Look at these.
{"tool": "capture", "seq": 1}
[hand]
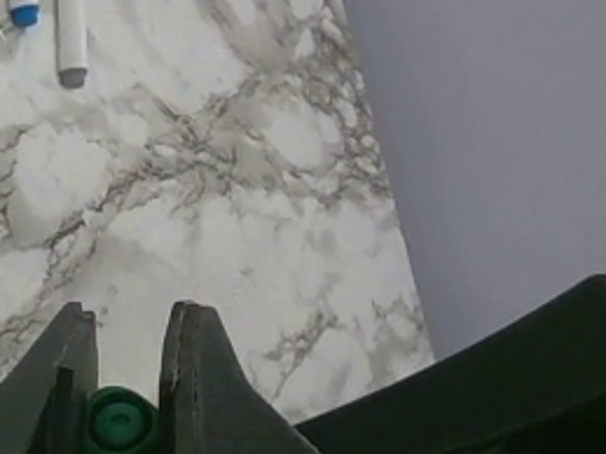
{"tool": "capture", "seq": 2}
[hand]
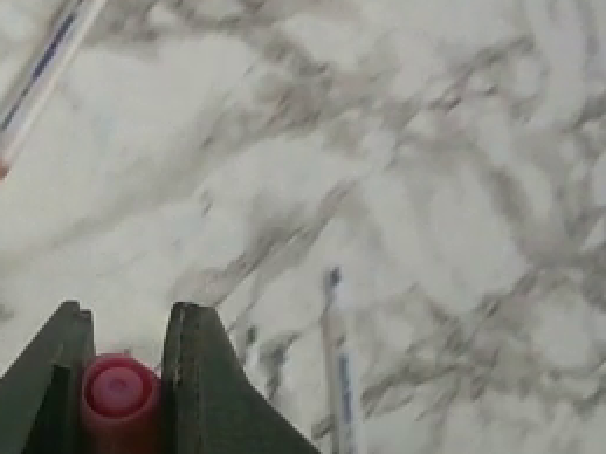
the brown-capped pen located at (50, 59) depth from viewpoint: 12.6 in
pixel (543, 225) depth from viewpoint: 23.9 in
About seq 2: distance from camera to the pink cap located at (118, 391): 4.7 in
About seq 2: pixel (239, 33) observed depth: 15.9 in
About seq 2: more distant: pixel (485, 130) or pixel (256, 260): Pixel (485, 130)
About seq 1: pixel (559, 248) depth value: 29.2 in
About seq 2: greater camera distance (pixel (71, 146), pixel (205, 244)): Pixel (205, 244)
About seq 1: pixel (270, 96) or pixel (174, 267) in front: Pixel (174, 267)
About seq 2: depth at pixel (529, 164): 23.4 in
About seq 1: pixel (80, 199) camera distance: 16.4 in
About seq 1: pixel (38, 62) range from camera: 16.1 in
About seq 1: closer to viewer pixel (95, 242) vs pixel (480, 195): Pixel (95, 242)
